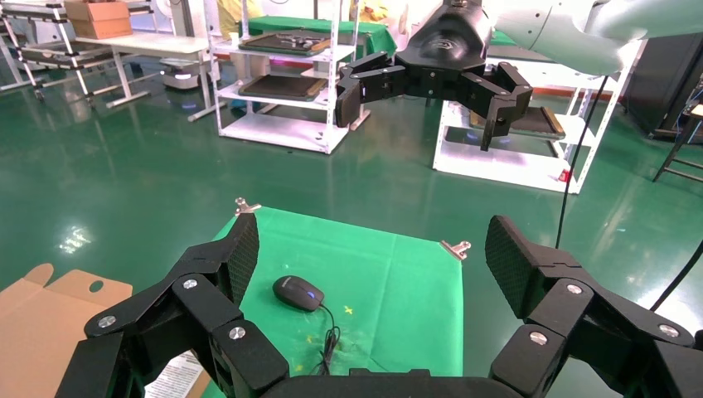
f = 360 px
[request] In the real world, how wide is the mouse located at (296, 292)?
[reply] Best guess: 0.2 ft.
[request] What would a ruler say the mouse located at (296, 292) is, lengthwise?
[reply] 0.3 ft or so.
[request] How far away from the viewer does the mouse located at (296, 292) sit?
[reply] It's 2.2 ft away.
